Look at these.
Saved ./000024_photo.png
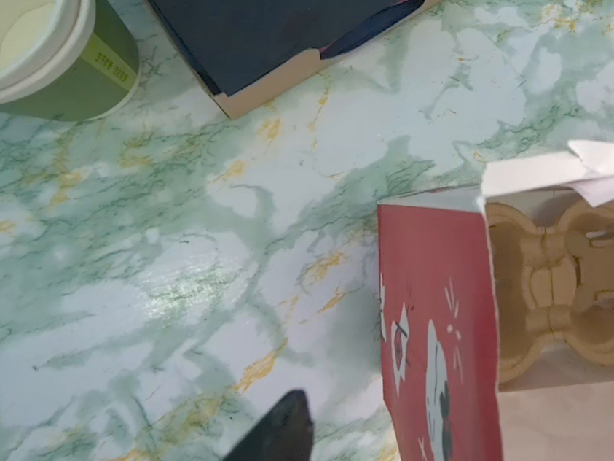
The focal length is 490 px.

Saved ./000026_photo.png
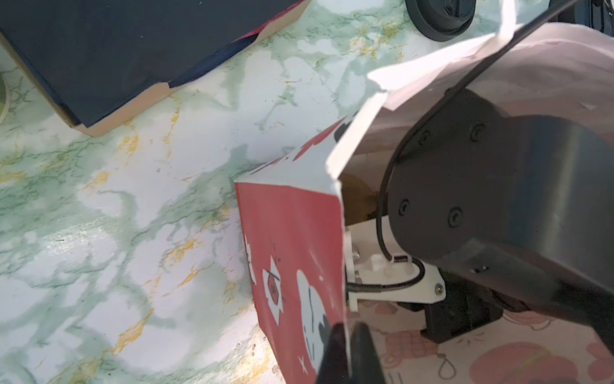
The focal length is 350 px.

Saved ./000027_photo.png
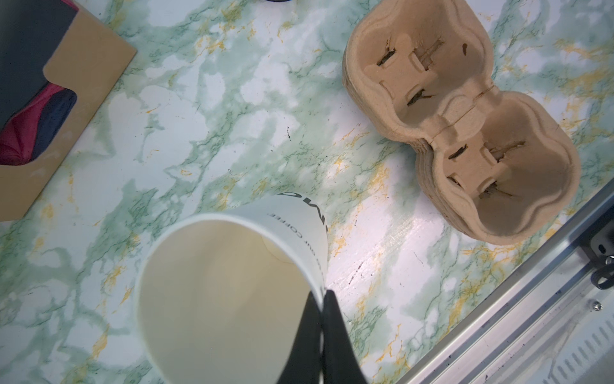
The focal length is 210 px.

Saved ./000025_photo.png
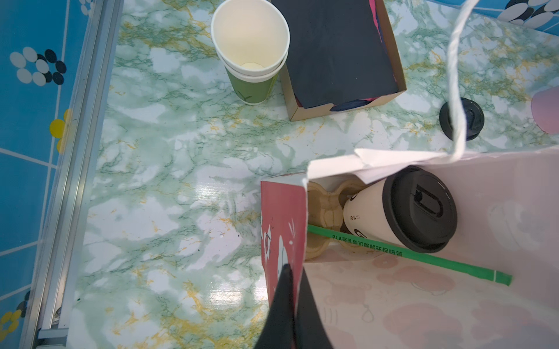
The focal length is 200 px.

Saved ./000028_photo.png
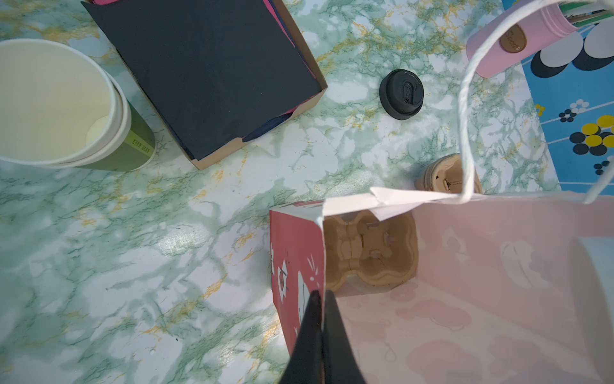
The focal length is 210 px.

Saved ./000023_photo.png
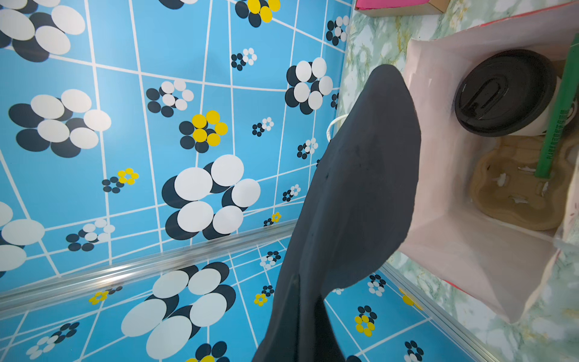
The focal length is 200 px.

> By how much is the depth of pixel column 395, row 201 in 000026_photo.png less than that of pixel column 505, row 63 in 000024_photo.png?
211 mm
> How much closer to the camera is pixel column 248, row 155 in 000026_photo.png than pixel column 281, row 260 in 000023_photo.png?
276 mm
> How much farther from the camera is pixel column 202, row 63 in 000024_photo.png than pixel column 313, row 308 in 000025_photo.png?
240 mm
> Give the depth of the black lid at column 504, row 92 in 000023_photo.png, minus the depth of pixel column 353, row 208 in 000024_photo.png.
-138 mm
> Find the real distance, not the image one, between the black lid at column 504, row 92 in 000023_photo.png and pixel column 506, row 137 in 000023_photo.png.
about 135 mm
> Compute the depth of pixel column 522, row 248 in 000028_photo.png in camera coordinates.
about 204 mm
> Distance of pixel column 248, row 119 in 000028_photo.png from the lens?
about 279 mm
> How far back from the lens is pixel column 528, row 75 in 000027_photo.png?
about 251 mm
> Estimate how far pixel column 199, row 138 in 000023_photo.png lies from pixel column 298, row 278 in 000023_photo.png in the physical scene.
about 500 mm
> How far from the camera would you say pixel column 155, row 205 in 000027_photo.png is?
about 231 mm
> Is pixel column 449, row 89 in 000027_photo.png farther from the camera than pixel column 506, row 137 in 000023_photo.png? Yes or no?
no
